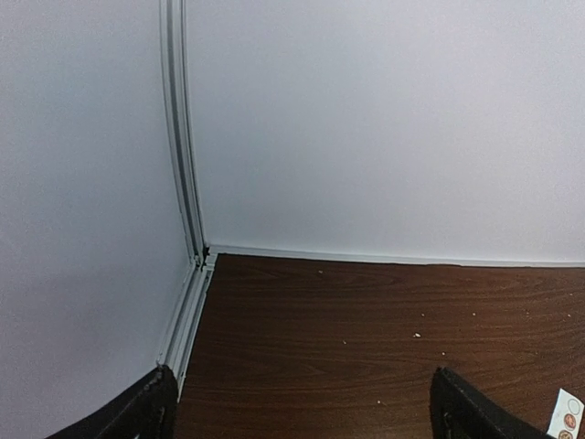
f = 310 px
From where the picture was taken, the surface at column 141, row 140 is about 0.36 m away.
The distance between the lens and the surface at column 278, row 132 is 0.49 m.
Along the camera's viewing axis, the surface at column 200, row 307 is 0.49 m out.
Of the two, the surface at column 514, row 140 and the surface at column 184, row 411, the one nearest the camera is the surface at column 184, row 411.
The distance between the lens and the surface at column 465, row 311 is 0.51 m.
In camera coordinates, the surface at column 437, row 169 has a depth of 0.52 m.
